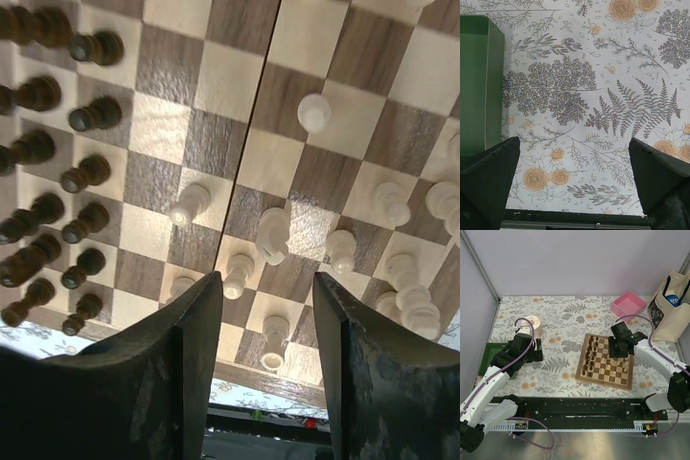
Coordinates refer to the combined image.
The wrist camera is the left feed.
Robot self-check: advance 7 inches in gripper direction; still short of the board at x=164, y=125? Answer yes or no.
No.
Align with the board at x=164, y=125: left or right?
Left, as far as I can tell.
